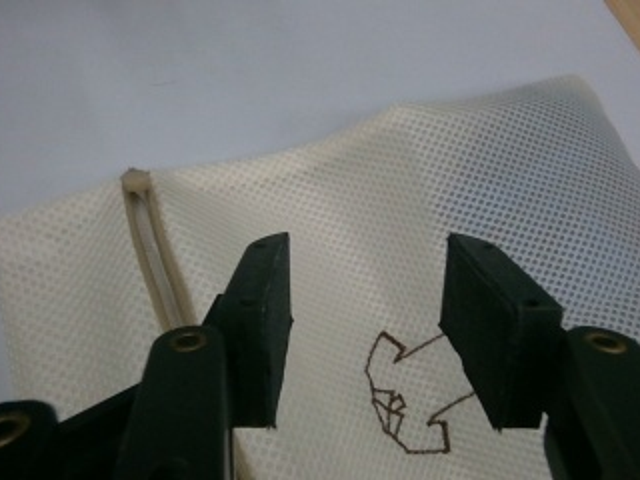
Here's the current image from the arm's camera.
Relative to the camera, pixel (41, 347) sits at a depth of 18 centimetres.
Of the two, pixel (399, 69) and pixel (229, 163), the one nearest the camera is pixel (229, 163).
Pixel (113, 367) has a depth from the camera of 18 centimetres.
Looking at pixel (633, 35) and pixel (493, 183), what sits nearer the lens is pixel (493, 183).
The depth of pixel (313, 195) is 23 centimetres.
